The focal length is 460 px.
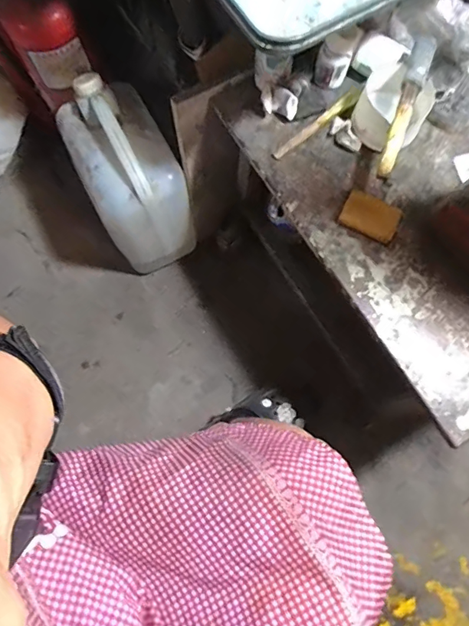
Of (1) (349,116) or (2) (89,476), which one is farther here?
(1) (349,116)

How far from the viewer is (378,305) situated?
21.98 inches

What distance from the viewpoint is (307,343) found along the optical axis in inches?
34.45

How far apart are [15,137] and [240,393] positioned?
0.698m

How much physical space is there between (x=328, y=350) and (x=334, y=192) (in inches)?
13.74

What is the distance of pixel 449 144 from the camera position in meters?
0.623

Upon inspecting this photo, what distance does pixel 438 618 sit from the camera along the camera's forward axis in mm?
805

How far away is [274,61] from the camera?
591 millimetres

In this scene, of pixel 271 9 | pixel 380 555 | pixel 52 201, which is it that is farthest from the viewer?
pixel 52 201

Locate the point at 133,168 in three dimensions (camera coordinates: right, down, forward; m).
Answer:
(-0.152, -0.216, 0.684)

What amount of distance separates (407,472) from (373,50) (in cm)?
71.2

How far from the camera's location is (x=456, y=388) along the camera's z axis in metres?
0.531

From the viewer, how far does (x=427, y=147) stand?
0.621 metres

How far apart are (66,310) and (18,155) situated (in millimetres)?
345

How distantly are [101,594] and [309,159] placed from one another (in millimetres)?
547

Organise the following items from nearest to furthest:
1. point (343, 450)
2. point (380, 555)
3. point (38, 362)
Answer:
1. point (38, 362)
2. point (380, 555)
3. point (343, 450)

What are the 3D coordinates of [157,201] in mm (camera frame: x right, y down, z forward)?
(-123, -178, 729)

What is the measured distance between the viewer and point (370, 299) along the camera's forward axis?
0.560 metres

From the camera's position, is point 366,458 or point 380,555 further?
point 366,458

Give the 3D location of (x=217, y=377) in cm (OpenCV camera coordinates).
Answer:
(-3.4, 12.9, 90.7)

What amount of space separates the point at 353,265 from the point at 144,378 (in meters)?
0.509

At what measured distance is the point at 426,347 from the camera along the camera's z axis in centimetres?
54.3

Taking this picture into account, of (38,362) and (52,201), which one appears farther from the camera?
(52,201)
